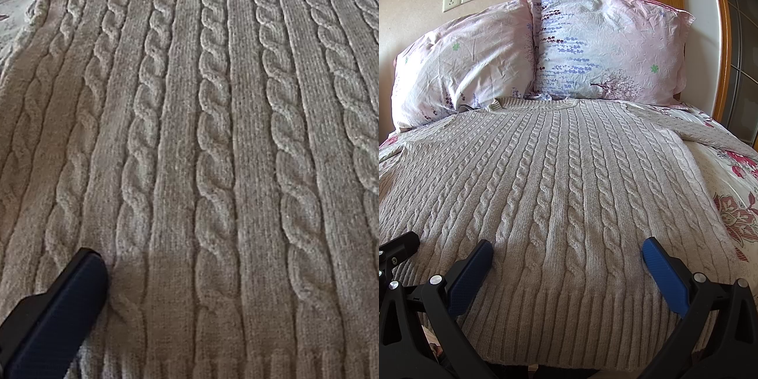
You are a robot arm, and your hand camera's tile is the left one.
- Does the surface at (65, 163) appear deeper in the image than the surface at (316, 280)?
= yes
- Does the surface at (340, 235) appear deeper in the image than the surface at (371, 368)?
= yes
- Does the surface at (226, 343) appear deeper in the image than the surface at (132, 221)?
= no
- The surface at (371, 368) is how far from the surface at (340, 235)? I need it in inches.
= 1.6
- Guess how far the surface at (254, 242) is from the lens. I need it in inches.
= 4.6
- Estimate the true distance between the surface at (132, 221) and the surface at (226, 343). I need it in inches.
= 1.9
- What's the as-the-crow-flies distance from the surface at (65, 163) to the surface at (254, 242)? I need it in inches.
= 3.0
